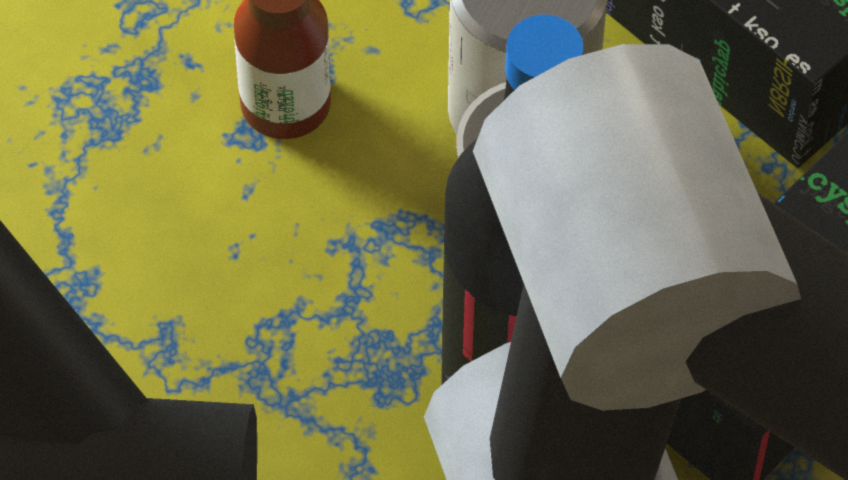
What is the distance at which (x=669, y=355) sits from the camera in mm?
1085

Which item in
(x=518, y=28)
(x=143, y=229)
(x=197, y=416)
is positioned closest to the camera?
(x=197, y=416)

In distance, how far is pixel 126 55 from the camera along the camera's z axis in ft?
5.279

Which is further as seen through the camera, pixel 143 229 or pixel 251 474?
pixel 143 229

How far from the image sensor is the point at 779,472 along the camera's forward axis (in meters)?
1.493

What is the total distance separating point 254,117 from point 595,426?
46.3cm

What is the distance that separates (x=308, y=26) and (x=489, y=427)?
33.9cm

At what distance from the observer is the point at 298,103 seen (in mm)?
1558

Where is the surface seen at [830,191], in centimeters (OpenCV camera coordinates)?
(18.9, -2.3, 148.3)

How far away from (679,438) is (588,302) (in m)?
0.440

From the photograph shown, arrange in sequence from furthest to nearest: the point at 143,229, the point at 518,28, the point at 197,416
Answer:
the point at 143,229 > the point at 518,28 > the point at 197,416

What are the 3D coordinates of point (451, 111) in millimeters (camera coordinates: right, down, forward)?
(14, -63, 1573)

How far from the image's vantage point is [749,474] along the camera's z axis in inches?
57.61

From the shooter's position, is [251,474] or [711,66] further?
[711,66]

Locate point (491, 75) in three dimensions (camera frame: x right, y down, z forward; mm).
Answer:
(32, -78, 1506)

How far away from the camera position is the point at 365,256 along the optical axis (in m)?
1.551

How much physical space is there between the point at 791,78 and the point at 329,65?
0.226 m

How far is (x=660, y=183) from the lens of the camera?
41.80 inches

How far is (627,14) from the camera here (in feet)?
5.270

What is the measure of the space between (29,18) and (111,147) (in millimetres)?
89

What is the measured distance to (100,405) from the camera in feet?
3.398
